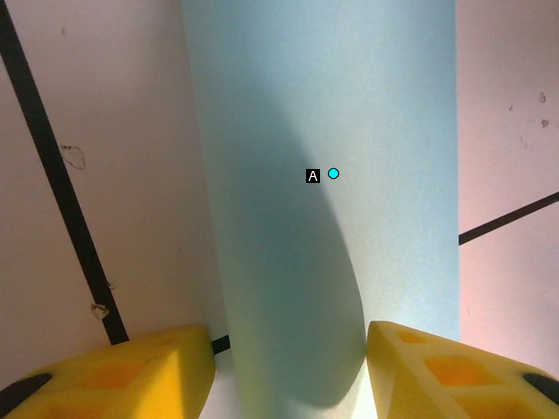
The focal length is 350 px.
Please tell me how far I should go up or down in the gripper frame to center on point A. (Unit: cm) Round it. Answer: Up: 4 centimetres.
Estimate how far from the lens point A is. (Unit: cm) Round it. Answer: Around 10 centimetres.
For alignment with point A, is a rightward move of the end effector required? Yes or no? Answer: Yes.
